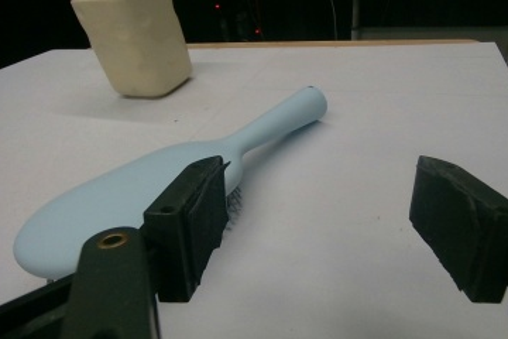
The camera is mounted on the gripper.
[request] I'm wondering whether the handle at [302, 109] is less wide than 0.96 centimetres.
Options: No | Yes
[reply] No
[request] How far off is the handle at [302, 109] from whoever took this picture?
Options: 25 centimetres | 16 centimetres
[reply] 25 centimetres
